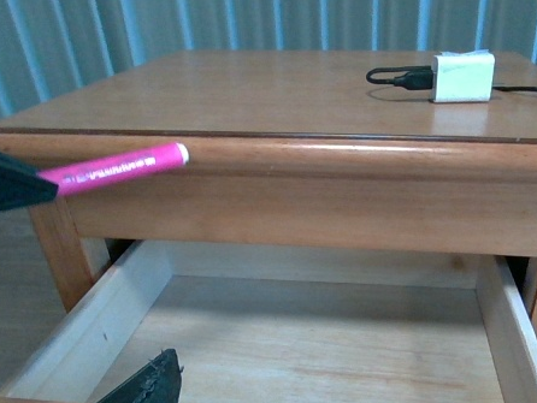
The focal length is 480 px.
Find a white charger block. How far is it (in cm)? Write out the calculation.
Pixel: (464, 75)
Opposite edges: (435, 77), (493, 76)
Apparent span = sqrt((493 - 435)^2 + (77 - 76)^2) = 58 px
Actual span: about 4.7 cm
Distance = focal length * actual span / apparent span = 480 * 4.7 / 58 = 38.9 cm
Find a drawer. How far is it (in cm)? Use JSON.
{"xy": [375, 384], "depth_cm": 39.7}
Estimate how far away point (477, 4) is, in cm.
121.5
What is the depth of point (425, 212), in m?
0.34
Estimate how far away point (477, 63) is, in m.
0.38
